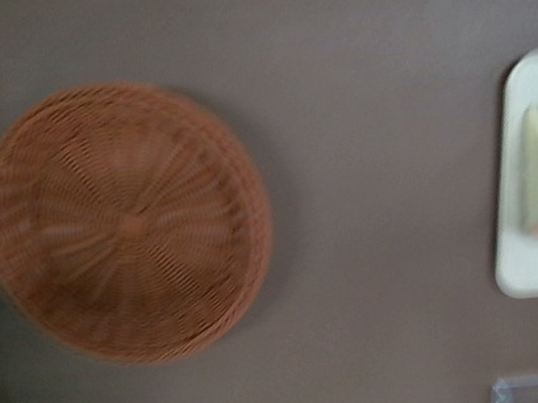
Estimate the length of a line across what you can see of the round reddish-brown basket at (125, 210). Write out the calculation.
True size ≈ 29.3 cm
Edges: (124, 84), (124, 361)
Size in pixels = 361 - 84 = 277 px
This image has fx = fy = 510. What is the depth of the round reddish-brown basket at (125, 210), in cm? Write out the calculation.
Distance = focal length * true size / size in pixels = 510 * 29.3 / 277 = 53.9 cm
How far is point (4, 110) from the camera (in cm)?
53.2
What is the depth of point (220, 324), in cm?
54.6
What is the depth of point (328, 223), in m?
0.570
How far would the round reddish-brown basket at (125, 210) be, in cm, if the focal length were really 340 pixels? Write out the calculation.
Distance = focal length * true size / size in pixels = 340 * 29.3 / 277 = 36.0 cm
